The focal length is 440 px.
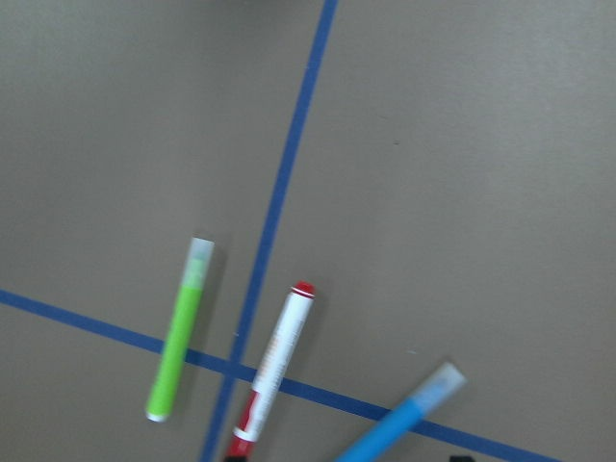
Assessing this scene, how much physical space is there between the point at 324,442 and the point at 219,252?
0.500ft

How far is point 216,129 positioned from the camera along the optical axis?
33.9 centimetres

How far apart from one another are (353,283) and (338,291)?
0.48 inches

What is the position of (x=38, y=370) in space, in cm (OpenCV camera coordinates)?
(-20.6, 10.8, 33.9)

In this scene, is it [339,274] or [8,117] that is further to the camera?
[8,117]

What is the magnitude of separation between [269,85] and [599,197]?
24.4 centimetres

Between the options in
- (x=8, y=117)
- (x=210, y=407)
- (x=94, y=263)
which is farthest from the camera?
(x=8, y=117)

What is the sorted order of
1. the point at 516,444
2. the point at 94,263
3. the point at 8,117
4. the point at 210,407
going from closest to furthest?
the point at 516,444 → the point at 210,407 → the point at 94,263 → the point at 8,117

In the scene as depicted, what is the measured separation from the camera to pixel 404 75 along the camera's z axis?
324 mm

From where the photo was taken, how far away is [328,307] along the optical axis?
31.5 centimetres

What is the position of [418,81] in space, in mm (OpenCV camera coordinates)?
(80, -108, 322)

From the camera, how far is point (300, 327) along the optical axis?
0.315 metres

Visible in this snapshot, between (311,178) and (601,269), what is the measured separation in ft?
0.670

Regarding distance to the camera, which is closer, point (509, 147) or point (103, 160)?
point (509, 147)

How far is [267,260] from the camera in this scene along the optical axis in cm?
32.4

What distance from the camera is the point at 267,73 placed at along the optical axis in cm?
33.8

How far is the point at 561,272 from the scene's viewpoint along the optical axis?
0.969ft

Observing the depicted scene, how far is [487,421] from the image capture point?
0.293 meters

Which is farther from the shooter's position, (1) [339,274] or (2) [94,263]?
(2) [94,263]

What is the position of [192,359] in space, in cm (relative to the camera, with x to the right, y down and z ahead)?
(-8.5, 9.5, 32.5)

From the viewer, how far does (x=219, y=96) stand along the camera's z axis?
0.342m

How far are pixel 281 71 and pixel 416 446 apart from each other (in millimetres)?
284

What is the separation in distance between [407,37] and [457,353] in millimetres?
229
